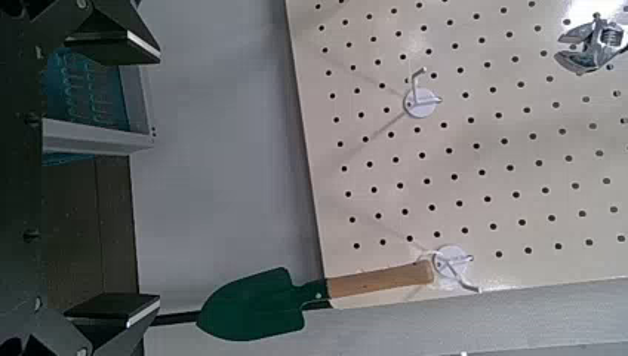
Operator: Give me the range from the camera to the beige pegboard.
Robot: 13.9 in
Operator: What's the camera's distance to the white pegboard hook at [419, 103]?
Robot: 14.0 in
